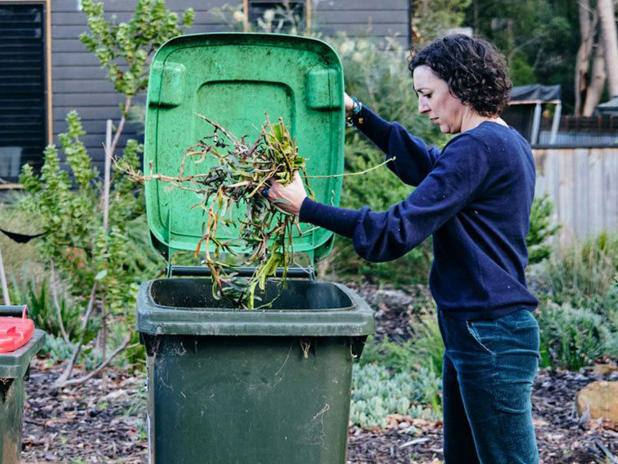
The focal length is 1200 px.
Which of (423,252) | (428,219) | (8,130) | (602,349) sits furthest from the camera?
(8,130)

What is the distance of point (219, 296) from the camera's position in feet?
11.6

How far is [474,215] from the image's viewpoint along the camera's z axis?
10.2ft

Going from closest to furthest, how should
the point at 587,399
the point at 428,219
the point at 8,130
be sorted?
the point at 428,219 < the point at 587,399 < the point at 8,130

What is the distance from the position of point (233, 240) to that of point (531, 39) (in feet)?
110

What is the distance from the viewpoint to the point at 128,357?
247 inches

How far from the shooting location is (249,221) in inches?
129

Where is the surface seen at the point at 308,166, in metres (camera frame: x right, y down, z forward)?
(0.00, -0.22, 4.07)

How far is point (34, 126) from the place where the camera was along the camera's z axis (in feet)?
38.8

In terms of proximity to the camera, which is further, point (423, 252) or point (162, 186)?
point (423, 252)

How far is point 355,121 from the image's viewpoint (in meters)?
3.86

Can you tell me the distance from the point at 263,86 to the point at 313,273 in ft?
2.47

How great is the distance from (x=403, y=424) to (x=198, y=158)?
2.13 metres

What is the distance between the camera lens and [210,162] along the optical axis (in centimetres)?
409

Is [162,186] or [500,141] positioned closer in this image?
[500,141]

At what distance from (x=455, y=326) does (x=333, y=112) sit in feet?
3.79

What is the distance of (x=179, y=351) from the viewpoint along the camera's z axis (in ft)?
9.93

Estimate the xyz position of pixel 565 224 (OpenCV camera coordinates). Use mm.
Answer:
(2217, -63, 10432)

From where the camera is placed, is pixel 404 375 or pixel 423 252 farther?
pixel 423 252

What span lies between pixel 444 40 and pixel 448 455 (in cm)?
116

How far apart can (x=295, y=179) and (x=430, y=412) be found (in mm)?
2724

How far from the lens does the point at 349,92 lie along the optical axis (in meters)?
10.5

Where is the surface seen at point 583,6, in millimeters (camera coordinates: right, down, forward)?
(7774, -6366, 34136)
